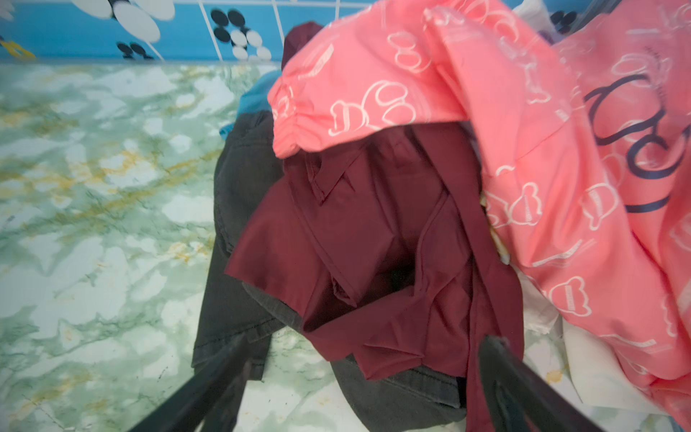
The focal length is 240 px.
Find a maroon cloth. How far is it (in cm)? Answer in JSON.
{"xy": [365, 242], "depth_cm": 17.7}
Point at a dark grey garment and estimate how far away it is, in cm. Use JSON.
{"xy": [375, 399], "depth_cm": 23.3}
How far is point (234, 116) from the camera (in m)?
0.367
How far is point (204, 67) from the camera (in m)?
0.394
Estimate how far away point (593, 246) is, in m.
0.192
